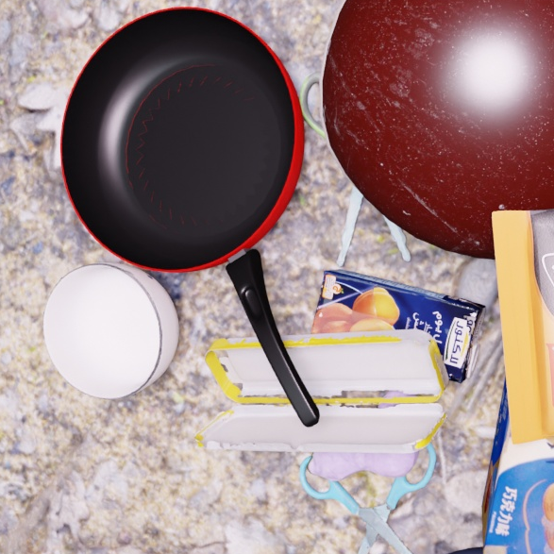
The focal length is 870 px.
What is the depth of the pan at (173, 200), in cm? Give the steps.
Edges: (136, 18), (314, 423)
True span ≈ 35.0 cm
Span in the image = √((314 - 136)² + (423 - 18)²) = 442 px
Distance from the camera = focal length · true span / span in the image = 870 · 35.0 / 442 = 68.9 cm
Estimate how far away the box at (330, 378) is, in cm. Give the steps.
Edges: (212, 375), (446, 376)
True span ≈ 18.2 cm
Span in the image = √((446 - 212)² + (376 - 375)²) = 234 px
Distance from the camera = focal length · true span / span in the image = 870 · 18.2 / 234 = 67.7 cm
